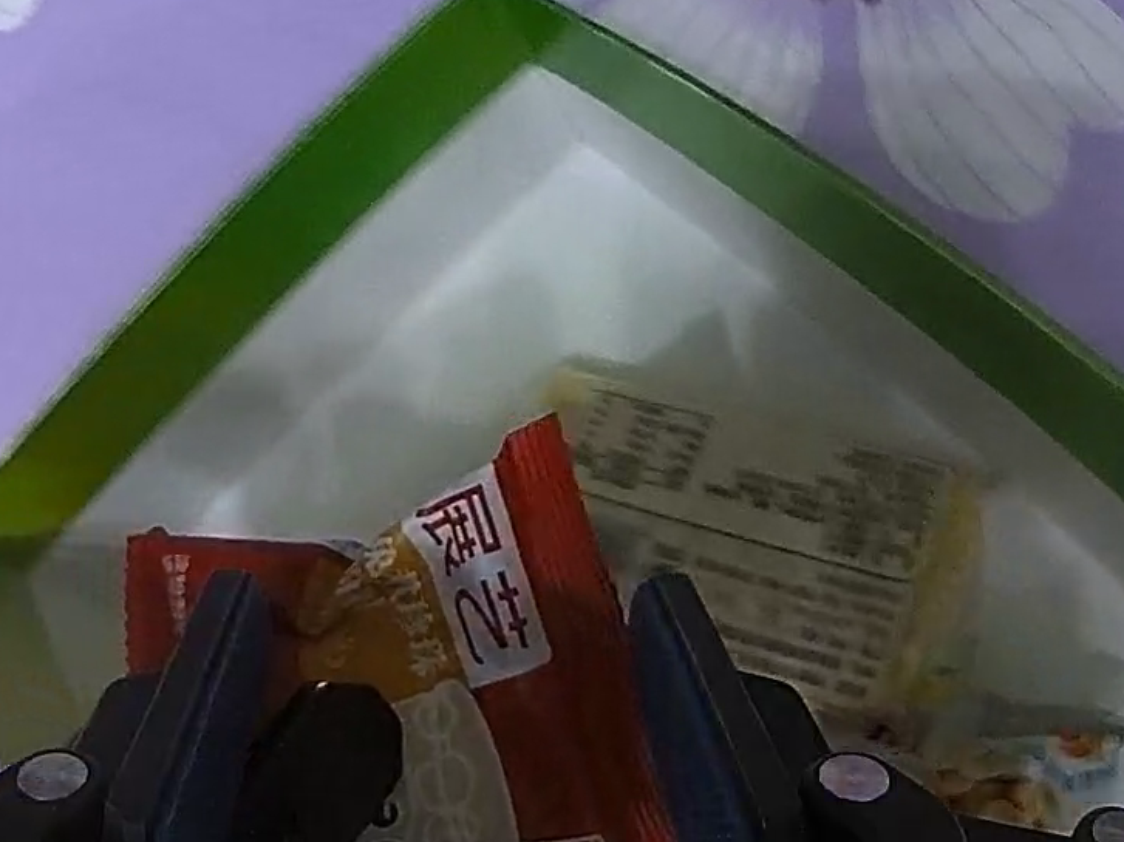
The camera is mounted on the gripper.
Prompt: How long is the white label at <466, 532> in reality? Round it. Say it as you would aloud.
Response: Three centimetres

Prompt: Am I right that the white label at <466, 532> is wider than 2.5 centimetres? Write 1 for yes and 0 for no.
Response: 0

